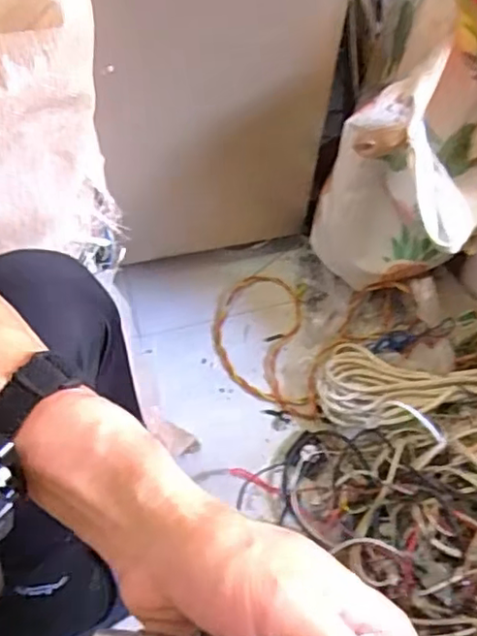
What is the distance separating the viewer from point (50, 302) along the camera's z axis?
1.413ft

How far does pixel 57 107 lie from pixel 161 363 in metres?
0.511

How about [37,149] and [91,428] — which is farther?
[37,149]

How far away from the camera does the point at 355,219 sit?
0.785m

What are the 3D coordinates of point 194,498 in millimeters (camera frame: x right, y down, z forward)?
(-19, 80, 275)

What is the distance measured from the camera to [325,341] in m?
0.890

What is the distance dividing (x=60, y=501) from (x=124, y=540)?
3.9cm

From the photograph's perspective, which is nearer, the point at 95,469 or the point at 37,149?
the point at 95,469

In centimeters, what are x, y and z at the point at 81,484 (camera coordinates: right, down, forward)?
(-7.2, 7.7, 28.9)

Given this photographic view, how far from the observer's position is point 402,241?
0.769 m

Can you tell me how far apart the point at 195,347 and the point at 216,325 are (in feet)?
0.164

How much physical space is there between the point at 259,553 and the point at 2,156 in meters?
0.325

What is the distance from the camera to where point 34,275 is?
1.399 ft

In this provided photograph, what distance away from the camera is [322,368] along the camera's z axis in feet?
2.825

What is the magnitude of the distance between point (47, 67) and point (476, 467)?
63.0 centimetres

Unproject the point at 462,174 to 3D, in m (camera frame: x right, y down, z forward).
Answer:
(0.279, -0.179, 0.734)

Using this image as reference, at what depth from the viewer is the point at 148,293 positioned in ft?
3.092

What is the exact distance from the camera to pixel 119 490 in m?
0.282

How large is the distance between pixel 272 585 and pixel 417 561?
52.8 cm

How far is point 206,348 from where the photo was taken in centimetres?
90.4
